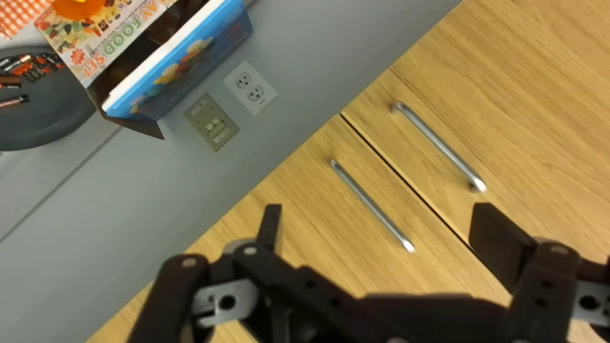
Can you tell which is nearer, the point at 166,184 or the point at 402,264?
the point at 402,264

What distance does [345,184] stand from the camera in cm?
33.5

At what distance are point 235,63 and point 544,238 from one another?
661 millimetres

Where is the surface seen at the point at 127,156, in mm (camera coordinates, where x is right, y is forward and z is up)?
(-398, 777, 36)

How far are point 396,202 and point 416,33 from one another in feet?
1.740

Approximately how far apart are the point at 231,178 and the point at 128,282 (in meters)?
0.312

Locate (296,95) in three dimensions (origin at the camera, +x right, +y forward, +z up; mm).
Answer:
(-22, 741, 162)

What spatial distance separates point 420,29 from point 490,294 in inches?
23.30

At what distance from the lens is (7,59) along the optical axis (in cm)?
59.1

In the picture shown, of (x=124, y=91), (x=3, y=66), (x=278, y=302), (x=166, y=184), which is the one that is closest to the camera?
(x=278, y=302)

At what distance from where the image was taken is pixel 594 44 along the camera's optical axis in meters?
0.304

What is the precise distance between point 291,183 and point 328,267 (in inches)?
3.44

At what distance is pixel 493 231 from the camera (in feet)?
0.457

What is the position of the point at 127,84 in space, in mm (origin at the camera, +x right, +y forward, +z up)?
(-283, 552, 139)

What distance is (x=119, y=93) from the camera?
552mm

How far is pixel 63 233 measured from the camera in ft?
2.549

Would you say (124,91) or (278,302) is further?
(124,91)

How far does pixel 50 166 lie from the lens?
793 millimetres

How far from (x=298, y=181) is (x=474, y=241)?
8.15 inches

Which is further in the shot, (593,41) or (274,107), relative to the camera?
(274,107)

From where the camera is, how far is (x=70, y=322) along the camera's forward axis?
752 mm

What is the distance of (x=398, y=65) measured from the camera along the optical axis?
1.113 ft

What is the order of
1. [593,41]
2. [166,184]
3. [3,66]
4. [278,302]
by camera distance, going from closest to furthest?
[278,302] → [593,41] → [3,66] → [166,184]
